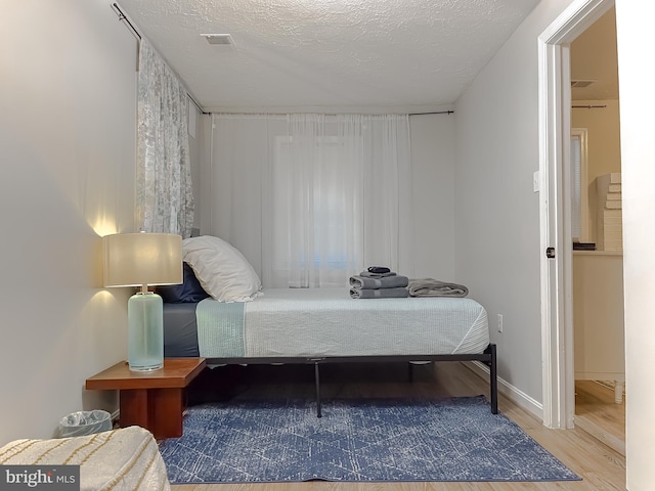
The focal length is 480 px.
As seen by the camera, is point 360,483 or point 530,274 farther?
point 530,274

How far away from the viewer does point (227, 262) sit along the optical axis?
324 cm

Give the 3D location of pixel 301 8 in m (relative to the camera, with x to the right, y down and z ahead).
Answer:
(-0.15, -1.39, 2.81)

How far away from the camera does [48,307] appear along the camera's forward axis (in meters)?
2.02

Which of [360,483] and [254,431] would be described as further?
[254,431]

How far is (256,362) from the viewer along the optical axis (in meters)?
2.87

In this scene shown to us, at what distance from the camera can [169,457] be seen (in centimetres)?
223

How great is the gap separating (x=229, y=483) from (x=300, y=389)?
4.85 ft

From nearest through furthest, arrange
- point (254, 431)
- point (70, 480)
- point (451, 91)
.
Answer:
point (70, 480) → point (254, 431) → point (451, 91)

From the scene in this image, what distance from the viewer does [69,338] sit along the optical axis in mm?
2188

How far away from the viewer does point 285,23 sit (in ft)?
9.77

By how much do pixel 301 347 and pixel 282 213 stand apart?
6.92 ft

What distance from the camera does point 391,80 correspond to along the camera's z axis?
13.2 feet

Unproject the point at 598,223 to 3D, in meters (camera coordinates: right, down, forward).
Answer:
(2.60, -0.21, 4.61)

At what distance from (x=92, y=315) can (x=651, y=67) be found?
266cm

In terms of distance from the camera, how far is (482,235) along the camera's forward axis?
3.88 metres

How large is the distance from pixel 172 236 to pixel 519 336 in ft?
7.24

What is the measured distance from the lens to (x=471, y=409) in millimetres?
2928

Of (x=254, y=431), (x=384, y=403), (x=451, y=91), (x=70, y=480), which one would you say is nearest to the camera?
(x=70, y=480)

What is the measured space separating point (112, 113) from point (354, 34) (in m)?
1.59

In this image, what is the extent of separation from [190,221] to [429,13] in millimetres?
2501

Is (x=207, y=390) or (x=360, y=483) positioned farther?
(x=207, y=390)

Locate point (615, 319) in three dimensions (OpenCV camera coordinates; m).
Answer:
(1.75, 0.45, 2.91)
